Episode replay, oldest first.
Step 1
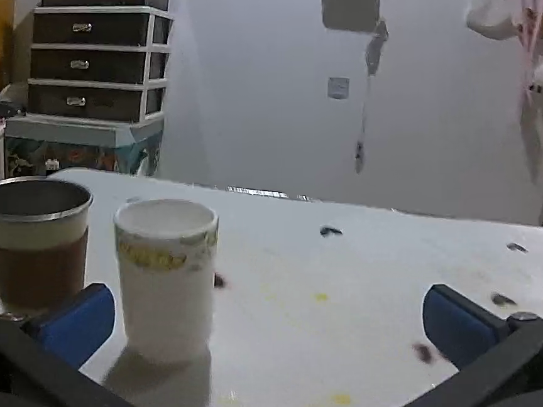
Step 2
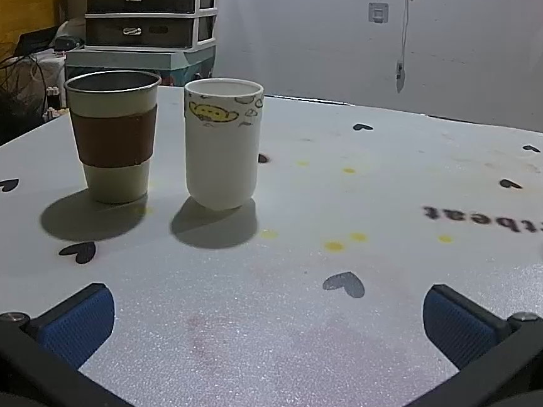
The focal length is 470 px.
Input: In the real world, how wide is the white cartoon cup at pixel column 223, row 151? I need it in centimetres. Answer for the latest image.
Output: ~5.7 cm.
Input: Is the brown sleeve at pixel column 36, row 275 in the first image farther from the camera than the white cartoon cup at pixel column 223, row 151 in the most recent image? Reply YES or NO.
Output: NO.
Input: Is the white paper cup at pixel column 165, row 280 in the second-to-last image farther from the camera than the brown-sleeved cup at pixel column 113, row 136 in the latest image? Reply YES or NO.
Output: NO.
